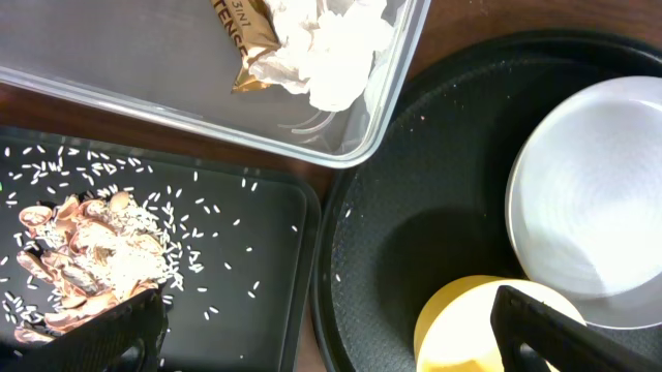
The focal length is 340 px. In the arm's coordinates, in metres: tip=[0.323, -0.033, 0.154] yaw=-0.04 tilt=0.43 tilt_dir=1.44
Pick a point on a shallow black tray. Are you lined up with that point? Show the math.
Shallow black tray: at (415, 236)
Spot straight below the gripper: (321, 226)
Gap right in the image: about 0.072 m
Gap up in the image: about -0.008 m
Image right, in the arm's axes = (cos(yaw), sin(yaw)) = (cos(-0.04), sin(-0.04)) = (0.999, -0.040)
Image up, in the arm's axes = (-sin(yaw), cos(yaw)) = (0.040, 0.999)
Move = gap right * image right + gap up * image up = 0.072 * (0.999, -0.040) + (-0.008) * (0.040, 0.999) = (0.072, -0.011) m
Goal = tip + move = (0.323, -0.033) + (0.072, -0.011) = (0.395, -0.044) m
Length of the move = sqrt(0.072^2 + (-0.011)^2) = 0.073 m
Lined up (within 0.02 m)? 0.073 >= 0.02, so no
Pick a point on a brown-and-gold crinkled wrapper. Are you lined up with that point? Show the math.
Brown-and-gold crinkled wrapper: at (244, 34)
Spot straight below the gripper: (321, 226)
Gap right in the image: about -0.051 m
Gap up in the image: about 0.126 m
Image right, in the arm's axes = (cos(yaw), sin(yaw)) = (cos(-0.04), sin(-0.04)) = (0.999, -0.040)
Image up, in the arm's axes = (-sin(yaw), cos(yaw)) = (0.040, 0.999)
Move = gap right * image right + gap up * image up = -0.051 * (0.999, -0.040) + 0.126 * (0.040, 0.999) = (-0.046, 0.128) m
Goal = tip + move = (0.323, -0.033) + (-0.046, 0.128) = (0.277, 0.095) m
Length of the move = sqrt((-0.046)^2 + 0.128^2) = 0.136 m
Lined up (within 0.02 m)? 0.136 >= 0.02, so no
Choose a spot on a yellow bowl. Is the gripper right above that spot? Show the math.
Yellow bowl: at (456, 346)
Spot straight below the gripper: (321, 226)
Gap right in the image: about 0.105 m
Gap up in the image: about -0.093 m
Image right, in the arm's axes = (cos(yaw), sin(yaw)) = (cos(-0.04), sin(-0.04)) = (0.999, -0.040)
Image up, in the arm's axes = (-sin(yaw), cos(yaw)) = (0.040, 0.999)
Move = gap right * image right + gap up * image up = 0.105 * (0.999, -0.040) + (-0.093) * (0.040, 0.999) = (0.101, -0.097) m
Goal = tip + move = (0.323, -0.033) + (0.101, -0.097) = (0.424, -0.130) m
Length of the move = sqrt(0.101^2 + (-0.097)^2) = 0.140 m
Lined up (within 0.02 m)? 0.140 >= 0.02, so no
